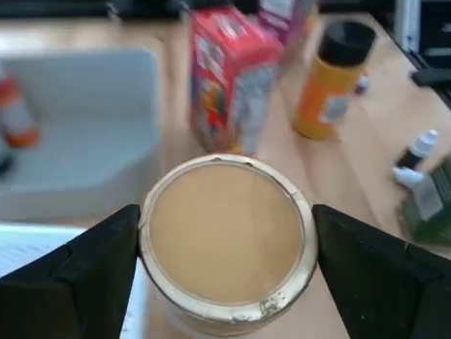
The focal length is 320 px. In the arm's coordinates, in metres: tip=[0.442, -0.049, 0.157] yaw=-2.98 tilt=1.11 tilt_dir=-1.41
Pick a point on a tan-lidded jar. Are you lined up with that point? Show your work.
Tan-lidded jar: pixel (225, 236)
Spot straight below the gripper: (228, 221)
Gap right in the image: about -0.002 m
Gap up in the image: about -0.008 m
Image right, in the arm's axes = (cos(yaw), sin(yaw)) = (cos(-2.98), sin(-2.98)) = (-0.987, -0.161)
Image up, in the arm's axes = (-sin(yaw), cos(yaw)) = (0.161, -0.987)
Move = gap right * image right + gap up * image up = -0.002 * (-0.987, -0.161) + (-0.008) * (0.161, -0.987) = (0.001, 0.008) m
Target = tip + move = (0.442, -0.049) + (0.001, 0.008) = (0.443, -0.041) m
Length of the move = sqrt(0.001^2 + 0.008^2) = 0.008 m
Lined up (within 0.02 m)? 0.008 < 0.02, so yes
